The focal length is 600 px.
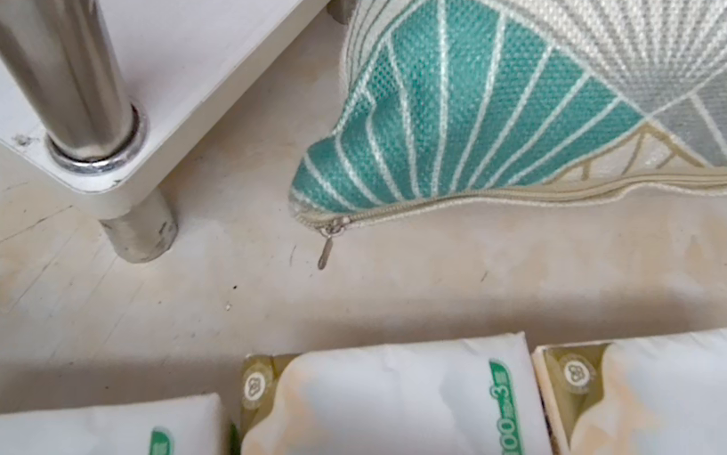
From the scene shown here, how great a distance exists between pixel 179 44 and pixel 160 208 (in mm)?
58

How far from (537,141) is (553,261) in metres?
0.112

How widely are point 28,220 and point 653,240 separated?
0.274m

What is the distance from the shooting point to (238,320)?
0.241 metres

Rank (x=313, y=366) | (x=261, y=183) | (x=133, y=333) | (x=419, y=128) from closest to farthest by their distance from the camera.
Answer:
(x=419, y=128), (x=313, y=366), (x=133, y=333), (x=261, y=183)

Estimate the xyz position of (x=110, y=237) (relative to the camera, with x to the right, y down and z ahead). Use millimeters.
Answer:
(-98, 3, 236)

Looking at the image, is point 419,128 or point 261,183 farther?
point 261,183

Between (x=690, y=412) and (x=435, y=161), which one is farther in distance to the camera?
(x=690, y=412)

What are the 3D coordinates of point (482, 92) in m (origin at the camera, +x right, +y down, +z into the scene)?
(0.032, -0.033, 0.154)

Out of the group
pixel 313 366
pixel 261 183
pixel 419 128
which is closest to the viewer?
pixel 419 128

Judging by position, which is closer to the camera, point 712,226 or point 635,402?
point 635,402

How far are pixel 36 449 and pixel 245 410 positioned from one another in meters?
0.054

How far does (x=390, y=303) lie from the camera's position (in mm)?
249

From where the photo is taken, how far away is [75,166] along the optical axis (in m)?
0.189

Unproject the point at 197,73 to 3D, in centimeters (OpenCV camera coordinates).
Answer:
(-5.9, -5.2, 21.4)

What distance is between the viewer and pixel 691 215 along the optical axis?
0.281 meters

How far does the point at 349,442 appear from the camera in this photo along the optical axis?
0.167 meters

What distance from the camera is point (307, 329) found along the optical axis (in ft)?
0.792

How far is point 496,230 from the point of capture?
0.883 feet

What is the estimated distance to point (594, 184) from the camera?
0.181 m

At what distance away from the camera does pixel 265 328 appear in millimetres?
241

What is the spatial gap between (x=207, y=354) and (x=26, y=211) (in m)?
0.099

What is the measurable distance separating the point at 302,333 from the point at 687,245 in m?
0.180
